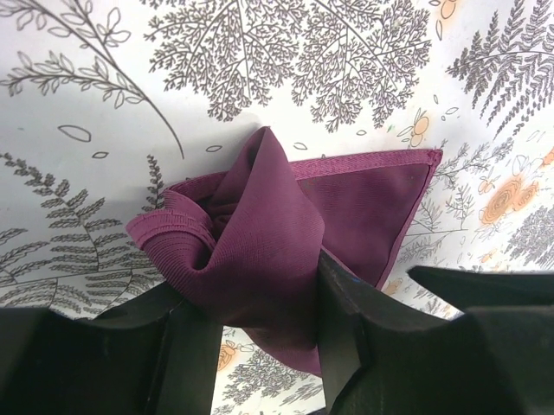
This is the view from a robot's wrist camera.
measured depth of the point at (95,223) = 116 millimetres
measured depth of the napkin at pixel (260,216) = 109 millimetres
measured depth of the point at (219,67) = 108 millimetres
measured depth of the point at (441,103) = 171 millimetres
measured depth of the point at (521,141) = 235 millimetres
